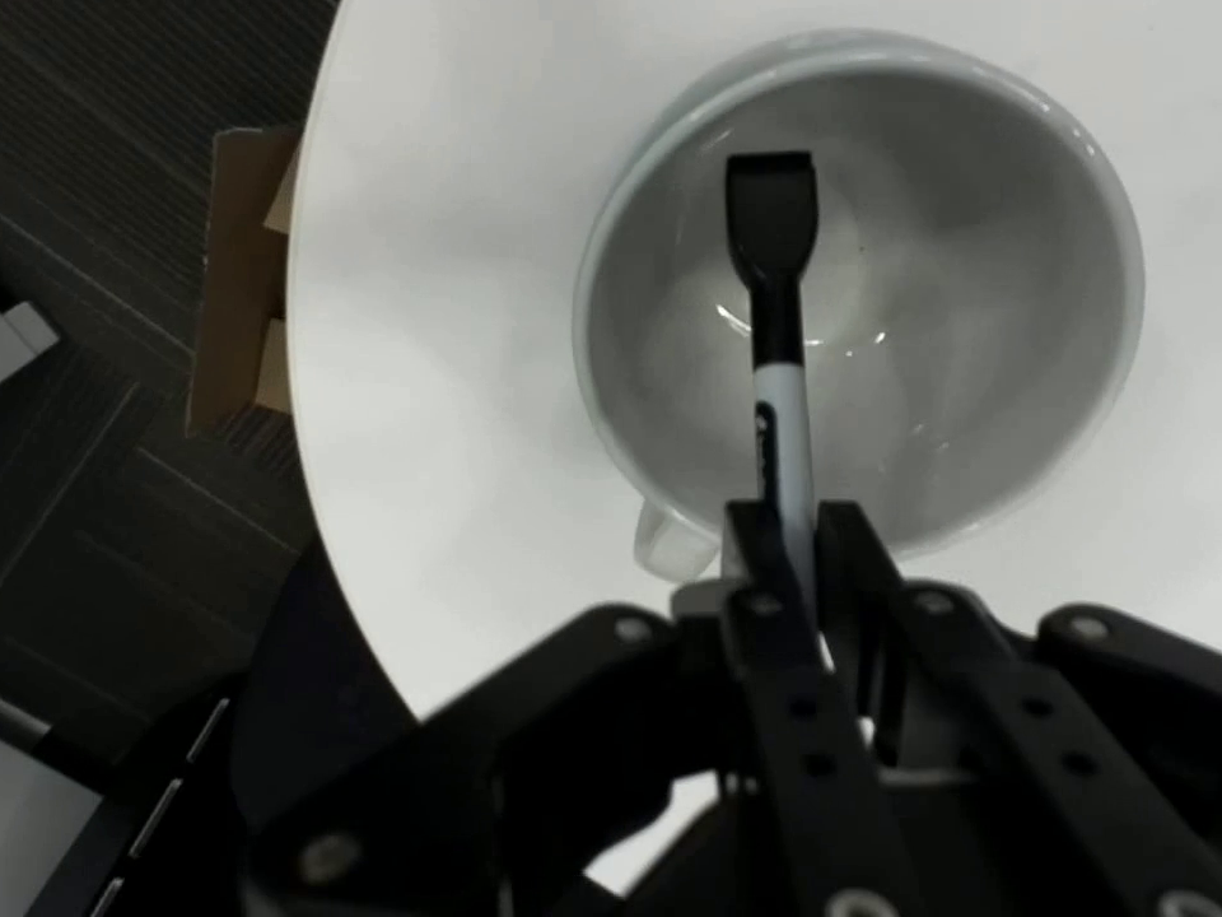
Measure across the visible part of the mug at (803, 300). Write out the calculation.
Physical size: about 11.9 cm
Edge pixels: (573, 328), (1141, 261)
Size in pixels = sqrt((1141 - 573)^2 + (328 - 261)^2) = 572 px
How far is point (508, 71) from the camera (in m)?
0.262
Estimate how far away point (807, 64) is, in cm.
17.2
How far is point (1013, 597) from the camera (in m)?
0.344
